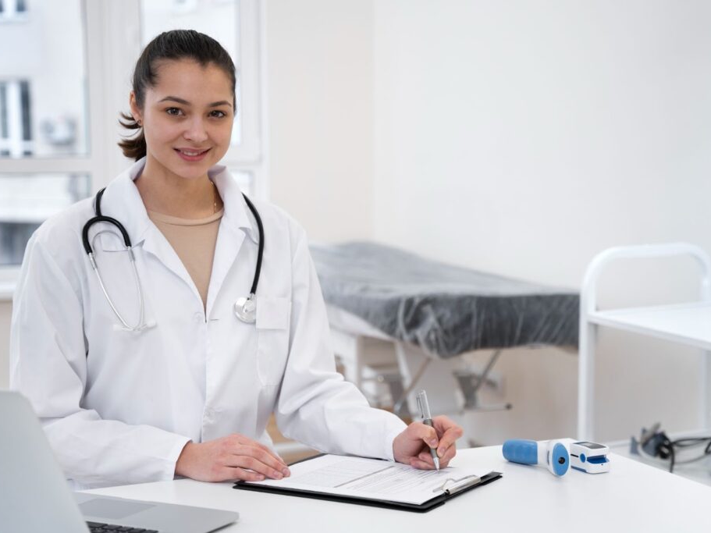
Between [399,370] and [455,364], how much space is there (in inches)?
14.4

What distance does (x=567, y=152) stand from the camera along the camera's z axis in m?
2.79

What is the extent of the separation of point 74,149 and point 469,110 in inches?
72.0

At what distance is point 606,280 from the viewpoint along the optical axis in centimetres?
262

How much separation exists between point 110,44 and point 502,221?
1977 millimetres

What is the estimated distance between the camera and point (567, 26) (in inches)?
109

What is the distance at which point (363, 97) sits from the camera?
428 centimetres

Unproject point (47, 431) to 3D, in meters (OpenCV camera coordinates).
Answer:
(-0.45, 0.24, 1.23)

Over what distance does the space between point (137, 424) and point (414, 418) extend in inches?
84.3

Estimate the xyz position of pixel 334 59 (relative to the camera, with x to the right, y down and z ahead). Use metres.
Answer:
(-0.10, -1.02, 4.21)

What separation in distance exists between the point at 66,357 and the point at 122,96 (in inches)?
110

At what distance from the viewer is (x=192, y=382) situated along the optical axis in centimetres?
136

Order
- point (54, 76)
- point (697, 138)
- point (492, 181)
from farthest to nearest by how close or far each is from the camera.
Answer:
point (54, 76)
point (492, 181)
point (697, 138)

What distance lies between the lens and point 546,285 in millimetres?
2740

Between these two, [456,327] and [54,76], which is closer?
[456,327]

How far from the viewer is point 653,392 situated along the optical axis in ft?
7.97

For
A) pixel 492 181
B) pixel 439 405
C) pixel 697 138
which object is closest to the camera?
pixel 697 138

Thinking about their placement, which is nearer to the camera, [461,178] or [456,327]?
[456,327]

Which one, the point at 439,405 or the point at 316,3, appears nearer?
the point at 439,405

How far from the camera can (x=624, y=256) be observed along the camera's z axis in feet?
6.63

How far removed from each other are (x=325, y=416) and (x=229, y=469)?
282 millimetres

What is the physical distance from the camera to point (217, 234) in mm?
1461

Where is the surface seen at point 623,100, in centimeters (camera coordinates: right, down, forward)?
(79, -49, 251)
